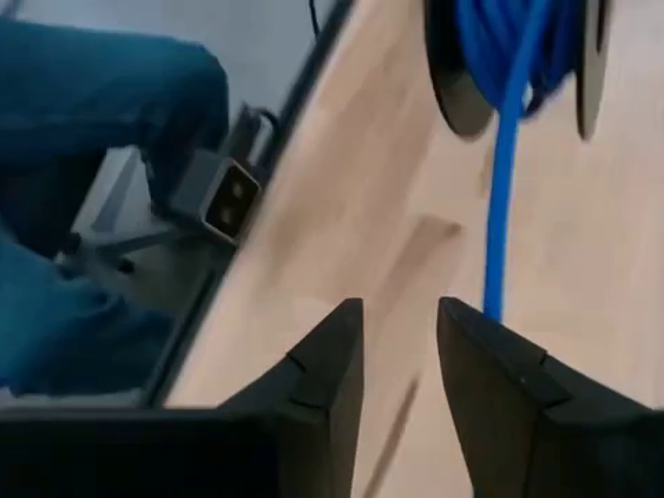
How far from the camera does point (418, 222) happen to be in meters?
0.277

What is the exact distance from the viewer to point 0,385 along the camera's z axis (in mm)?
498

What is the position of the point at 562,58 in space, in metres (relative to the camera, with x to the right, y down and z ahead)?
(0.055, -0.046, 0.103)

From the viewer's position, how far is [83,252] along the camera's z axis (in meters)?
1.074

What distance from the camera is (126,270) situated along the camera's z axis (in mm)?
1225

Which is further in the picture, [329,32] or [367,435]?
[329,32]

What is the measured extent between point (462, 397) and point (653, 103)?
272 millimetres

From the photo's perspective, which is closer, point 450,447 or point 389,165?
point 450,447

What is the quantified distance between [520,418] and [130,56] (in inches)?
27.62

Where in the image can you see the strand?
(502, 208)

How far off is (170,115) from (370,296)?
1.665ft

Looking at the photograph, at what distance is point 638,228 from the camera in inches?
9.45

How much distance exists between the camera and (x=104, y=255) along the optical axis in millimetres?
1092

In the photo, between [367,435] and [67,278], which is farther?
[67,278]

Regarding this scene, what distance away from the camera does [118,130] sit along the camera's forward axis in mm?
652

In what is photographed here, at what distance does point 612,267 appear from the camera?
0.780 feet

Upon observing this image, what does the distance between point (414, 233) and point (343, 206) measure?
0.165 feet

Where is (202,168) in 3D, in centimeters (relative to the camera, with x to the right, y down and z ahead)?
(-7.6, -4.8, 26.9)
